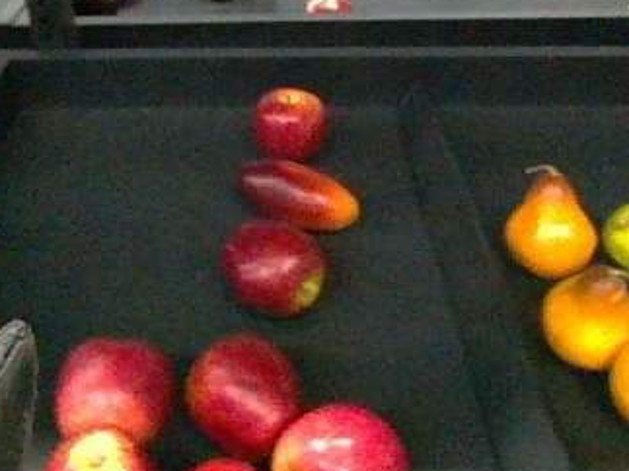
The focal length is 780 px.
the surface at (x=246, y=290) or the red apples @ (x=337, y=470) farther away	The surface at (x=246, y=290).
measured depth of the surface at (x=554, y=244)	0.697 m.
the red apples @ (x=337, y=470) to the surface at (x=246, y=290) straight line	0.212 m.
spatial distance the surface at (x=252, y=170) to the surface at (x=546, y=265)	0.302 m.
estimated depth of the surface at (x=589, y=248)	0.705 m.
